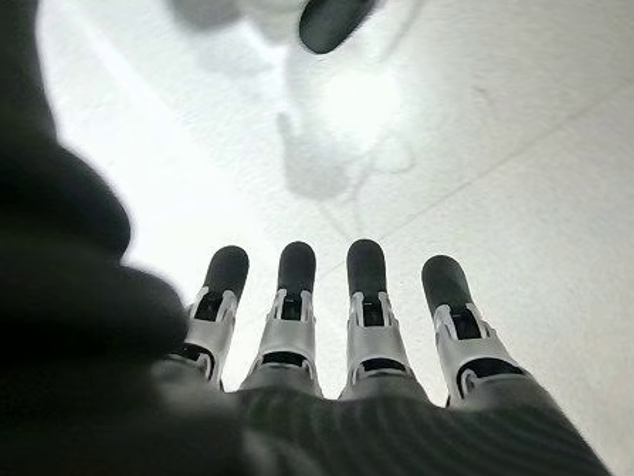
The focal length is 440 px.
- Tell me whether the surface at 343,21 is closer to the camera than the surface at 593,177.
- yes
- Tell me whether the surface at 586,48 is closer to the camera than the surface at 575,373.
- yes
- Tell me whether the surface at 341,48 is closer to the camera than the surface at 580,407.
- yes
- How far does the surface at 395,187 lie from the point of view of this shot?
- about 63.6 centimetres
